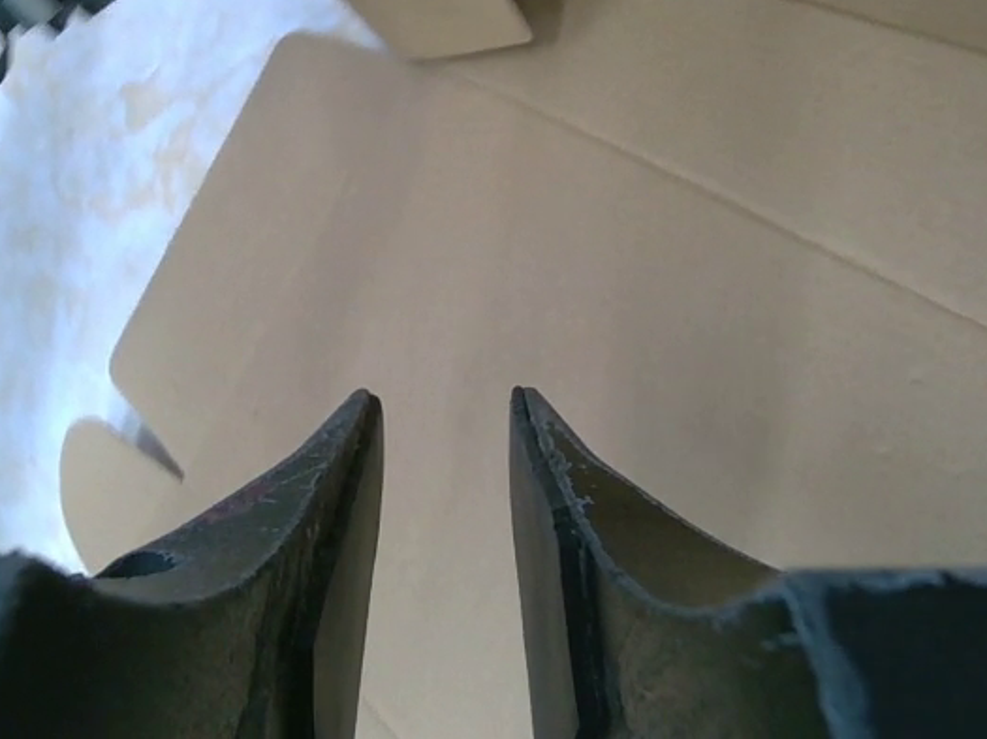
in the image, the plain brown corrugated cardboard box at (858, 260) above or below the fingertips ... above
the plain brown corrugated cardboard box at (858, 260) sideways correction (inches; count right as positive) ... +4.2
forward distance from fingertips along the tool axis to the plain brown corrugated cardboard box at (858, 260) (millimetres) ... 65
